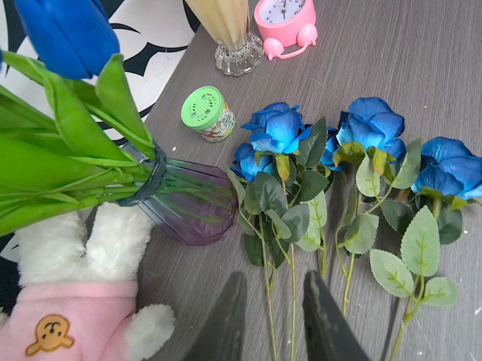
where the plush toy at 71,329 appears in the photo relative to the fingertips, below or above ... Below.
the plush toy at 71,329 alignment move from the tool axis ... 20.2 centimetres left, 17.7 centimetres down.
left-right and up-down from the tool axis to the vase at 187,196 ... 8.3 centimetres left, 6.2 centimetres down.
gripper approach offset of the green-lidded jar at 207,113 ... 27.7 centimetres.
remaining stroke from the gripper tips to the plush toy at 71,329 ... 8.0 centimetres.
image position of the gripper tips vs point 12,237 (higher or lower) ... Lower.
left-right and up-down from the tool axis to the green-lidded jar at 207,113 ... 9.2 centimetres left, 3.0 centimetres down.
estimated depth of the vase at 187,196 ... 24.4 centimetres.
